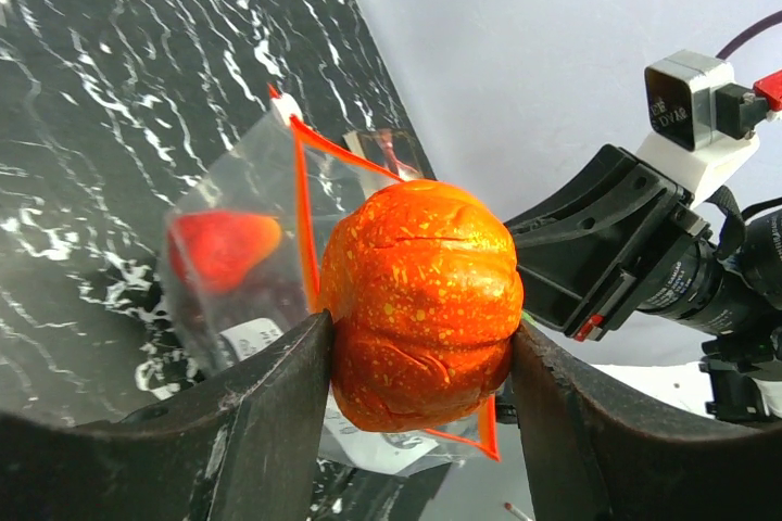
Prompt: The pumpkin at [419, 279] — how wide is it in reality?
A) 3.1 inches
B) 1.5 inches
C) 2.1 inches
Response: C) 2.1 inches

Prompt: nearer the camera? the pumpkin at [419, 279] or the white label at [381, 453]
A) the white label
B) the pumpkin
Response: B) the pumpkin

